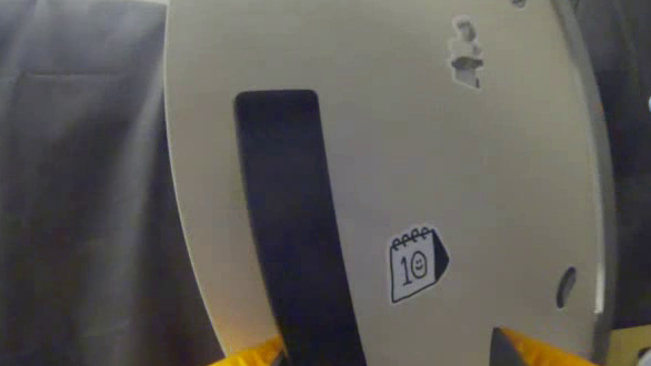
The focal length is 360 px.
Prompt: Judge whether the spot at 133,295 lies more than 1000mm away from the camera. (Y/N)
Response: N

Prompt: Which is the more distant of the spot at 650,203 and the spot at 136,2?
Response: the spot at 136,2

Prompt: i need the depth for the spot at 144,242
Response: ~803mm

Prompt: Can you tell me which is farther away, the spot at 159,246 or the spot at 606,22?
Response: the spot at 159,246

